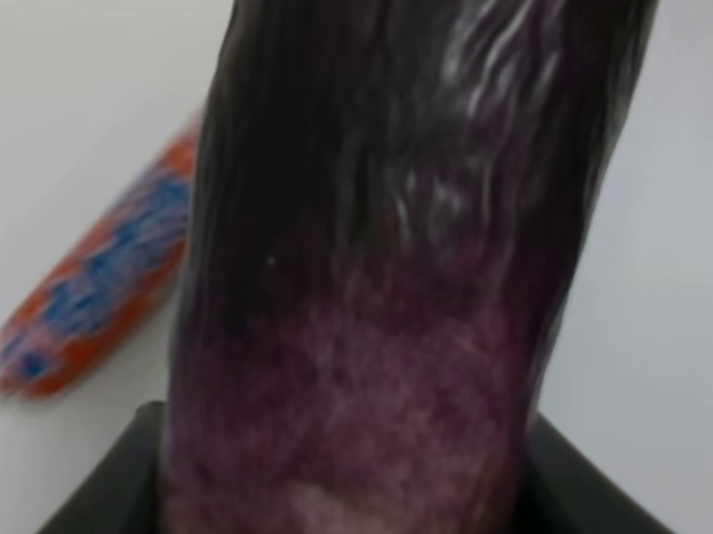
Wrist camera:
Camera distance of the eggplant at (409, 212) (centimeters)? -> 7.7 centimeters
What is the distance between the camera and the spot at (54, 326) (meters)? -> 0.268 meters
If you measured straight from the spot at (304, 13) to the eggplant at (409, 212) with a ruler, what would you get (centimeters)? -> 1.8 centimeters
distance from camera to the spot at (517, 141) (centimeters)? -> 7.8 centimeters
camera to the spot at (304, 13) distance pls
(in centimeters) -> 7.8 centimeters
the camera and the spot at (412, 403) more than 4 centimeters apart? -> Yep
